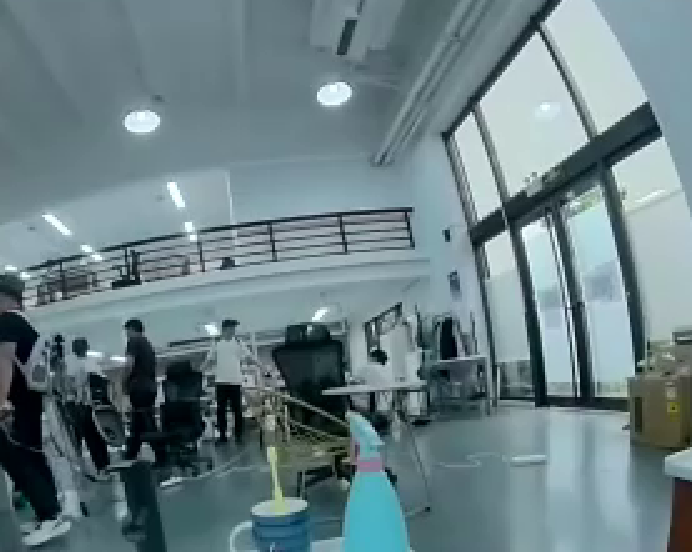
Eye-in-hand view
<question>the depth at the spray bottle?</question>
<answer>0.38 m</answer>
